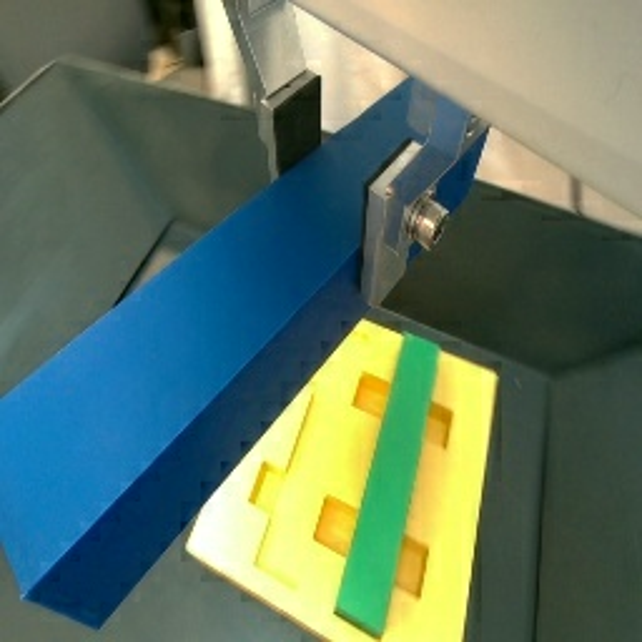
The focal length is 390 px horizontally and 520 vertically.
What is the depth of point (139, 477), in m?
0.09
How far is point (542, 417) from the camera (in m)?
0.43
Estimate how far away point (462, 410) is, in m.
0.38
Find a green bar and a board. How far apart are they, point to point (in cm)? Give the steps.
Green bar: pixel (389, 477), depth ≈ 33.0 cm
Board: pixel (477, 502), depth ≈ 34.4 cm
Gap in the image plane ≈ 8.3 cm
Depth gap = 34.4 − 33.0 = 1.4 cm
Straight-line distance = √(gap in the image plane² + depth gap²) = √(8.3² + 1.4²) = 8.4 cm
